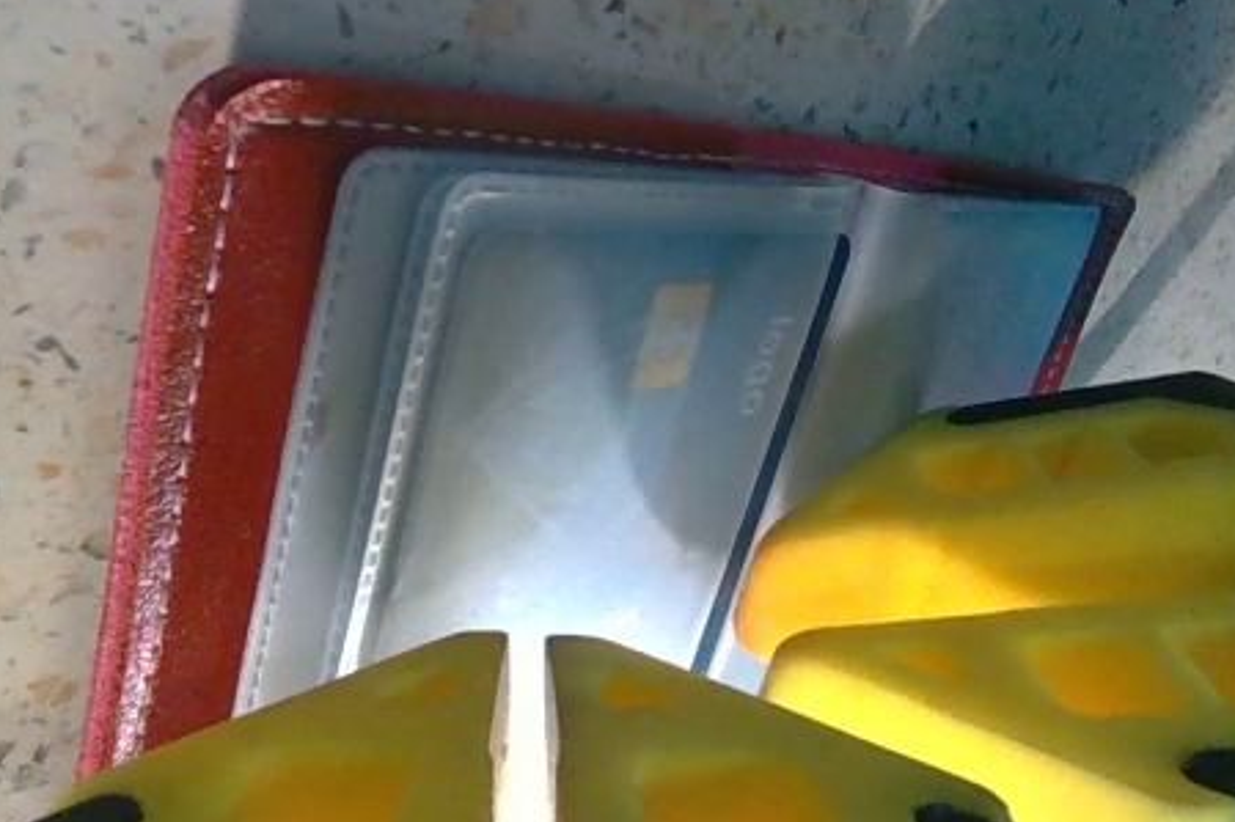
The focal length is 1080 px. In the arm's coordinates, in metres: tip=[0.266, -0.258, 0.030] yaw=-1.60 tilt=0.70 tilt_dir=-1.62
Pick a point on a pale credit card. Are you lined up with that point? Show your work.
Pale credit card: pixel (567, 438)
Where the gripper would land, going straight down: (428, 599)
Offset right in the image ~ 0.017 m
Offset up in the image ~ 0.011 m
Image right, in the arm's axes = (cos(yaw), sin(yaw)) = (cos(-1.60), sin(-1.60)) = (-0.029, -1.000)
Image up, in the arm's axes = (-sin(yaw), cos(yaw)) = (1.000, -0.029)
Move = offset right * image right + offset up * image up = 0.017 * (-0.029, -1.000) + 0.011 * (1.000, -0.029) = (0.011, -0.017) m
New position = tip + move = (0.266, -0.258) + (0.011, -0.017) = (0.277, -0.275) m
Length of the move = sqrt(0.011**2 + (-0.017)**2) = 0.02025 m
Lined up (within 0.02 m)? 0.02025 >= 0.02, so no
